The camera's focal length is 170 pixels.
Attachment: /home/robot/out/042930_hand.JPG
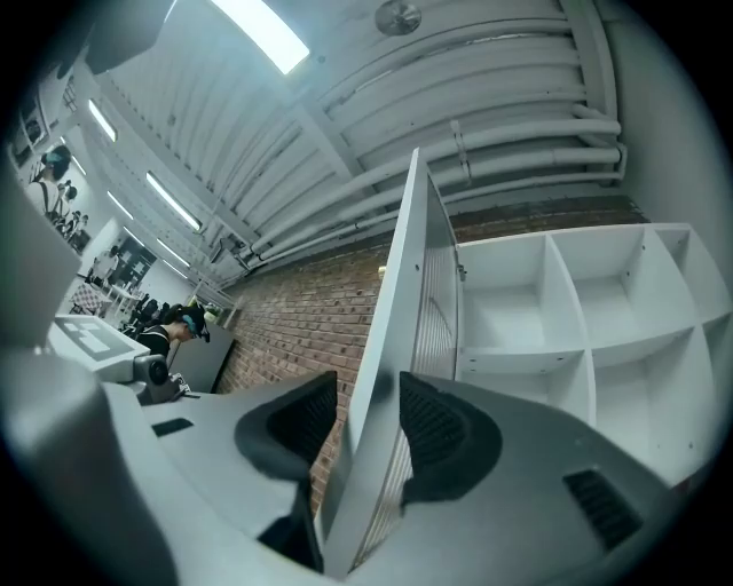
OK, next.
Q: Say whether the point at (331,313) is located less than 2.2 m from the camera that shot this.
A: Yes.
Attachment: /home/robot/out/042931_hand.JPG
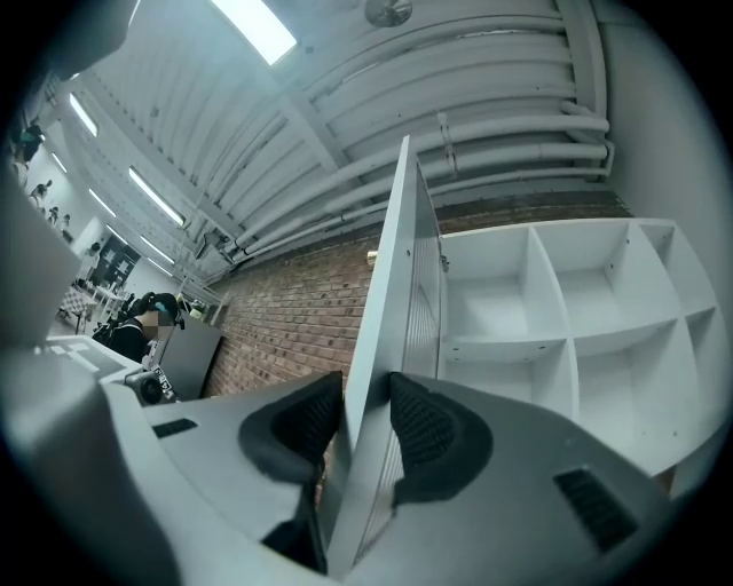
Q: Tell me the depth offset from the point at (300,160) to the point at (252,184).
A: 0.26 m.
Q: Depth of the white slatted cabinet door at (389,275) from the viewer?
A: 0.12 m.
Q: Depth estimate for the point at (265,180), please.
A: 1.39 m.
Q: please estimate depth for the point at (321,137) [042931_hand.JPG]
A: 0.88 m.
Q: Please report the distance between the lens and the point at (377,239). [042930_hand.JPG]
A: 1.24 m.
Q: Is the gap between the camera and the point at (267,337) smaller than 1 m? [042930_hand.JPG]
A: No.
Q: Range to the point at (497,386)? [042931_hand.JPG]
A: 0.38 m.
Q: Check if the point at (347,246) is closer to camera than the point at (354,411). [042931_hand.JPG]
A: No.
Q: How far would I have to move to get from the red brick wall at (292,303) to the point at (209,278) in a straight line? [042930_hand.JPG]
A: 4.19 m.
